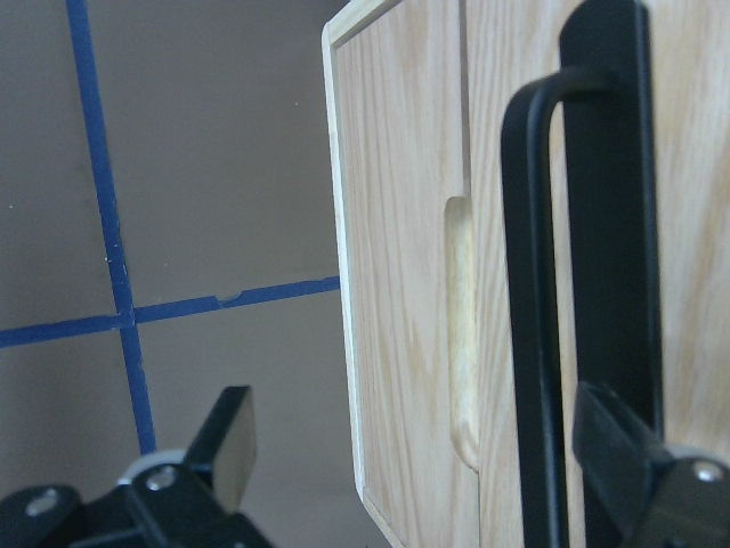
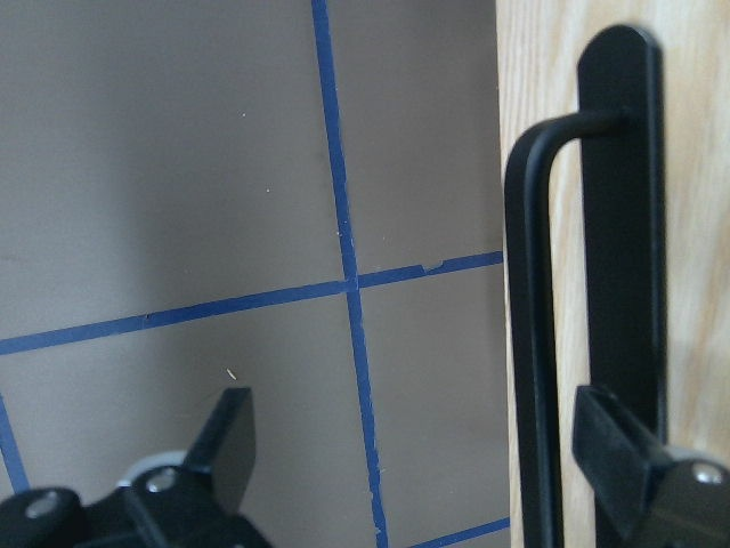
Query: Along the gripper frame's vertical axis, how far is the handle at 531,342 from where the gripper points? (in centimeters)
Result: 2.4 up
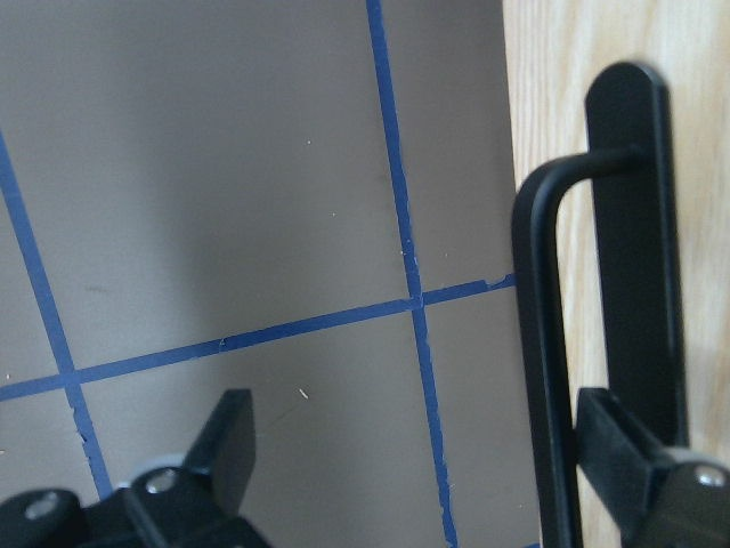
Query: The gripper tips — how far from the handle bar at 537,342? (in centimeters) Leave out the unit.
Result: 4.2
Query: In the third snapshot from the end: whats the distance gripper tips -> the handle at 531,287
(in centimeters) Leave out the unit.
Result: 4.9
